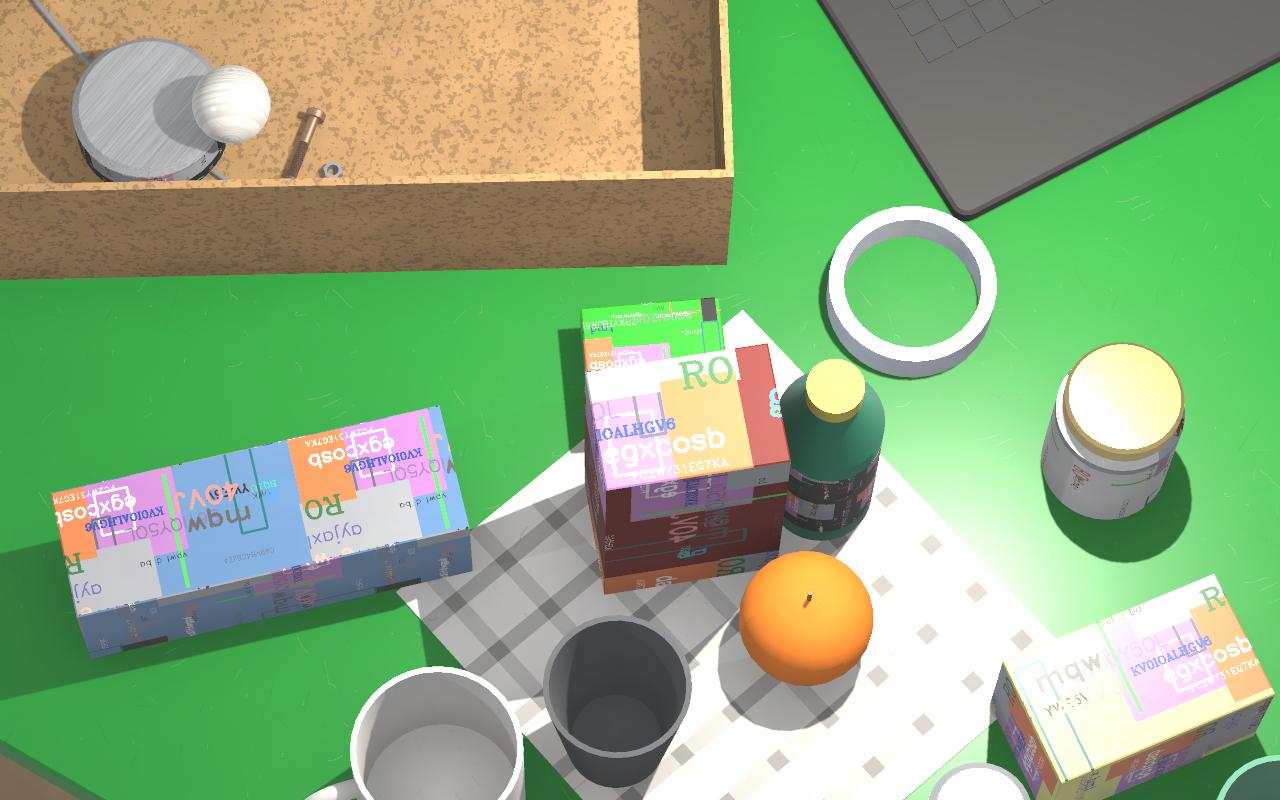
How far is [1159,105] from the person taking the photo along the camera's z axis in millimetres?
2416

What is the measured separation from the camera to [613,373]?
2.19m

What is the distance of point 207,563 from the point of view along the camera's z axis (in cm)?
224.7

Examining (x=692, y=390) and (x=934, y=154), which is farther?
(x=934, y=154)

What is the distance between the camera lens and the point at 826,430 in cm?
221.0

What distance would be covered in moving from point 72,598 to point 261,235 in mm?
221

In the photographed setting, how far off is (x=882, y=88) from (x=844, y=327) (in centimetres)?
15.2

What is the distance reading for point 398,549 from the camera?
2.26 meters

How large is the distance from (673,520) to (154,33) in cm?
44.9

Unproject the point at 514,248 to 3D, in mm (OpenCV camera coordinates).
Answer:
(-69, -83, 2361)

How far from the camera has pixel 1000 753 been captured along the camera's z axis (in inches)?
90.22

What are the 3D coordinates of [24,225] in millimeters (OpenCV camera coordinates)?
(-331, -94, 2312)

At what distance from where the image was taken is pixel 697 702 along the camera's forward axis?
2.30 meters

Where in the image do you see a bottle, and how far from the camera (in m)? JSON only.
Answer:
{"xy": [831, 449], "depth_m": 2.219}

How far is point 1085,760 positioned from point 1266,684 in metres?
0.10

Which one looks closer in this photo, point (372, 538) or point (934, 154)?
point (372, 538)

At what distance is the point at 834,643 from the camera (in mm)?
2252
